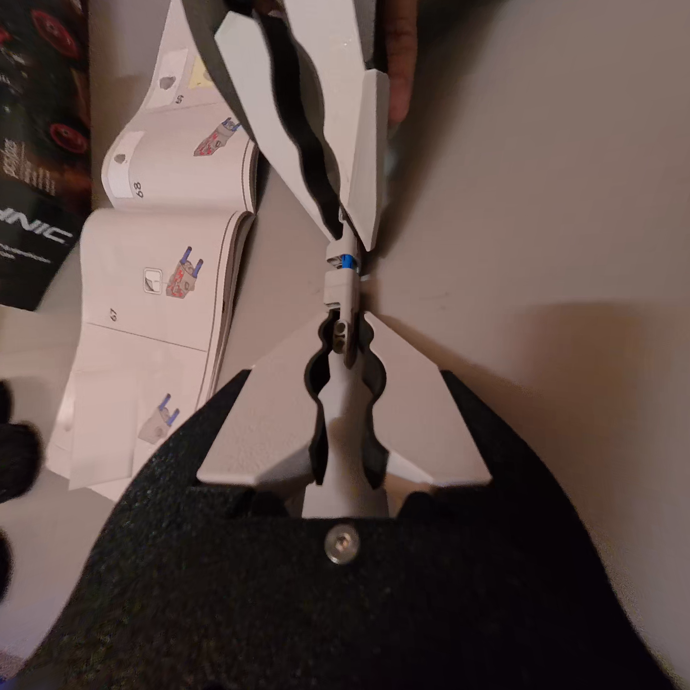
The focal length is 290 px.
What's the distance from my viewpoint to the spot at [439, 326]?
It's roughly 14.3 cm from the lens.
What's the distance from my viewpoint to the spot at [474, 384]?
It's roughly 13.5 cm from the lens.
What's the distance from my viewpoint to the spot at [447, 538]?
It's roughly 5.1 cm from the lens.
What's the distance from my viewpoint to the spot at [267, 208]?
It's roughly 18.5 cm from the lens.
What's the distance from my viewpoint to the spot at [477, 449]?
It's roughly 7.1 cm from the lens.
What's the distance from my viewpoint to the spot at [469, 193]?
It's roughly 14.8 cm from the lens.
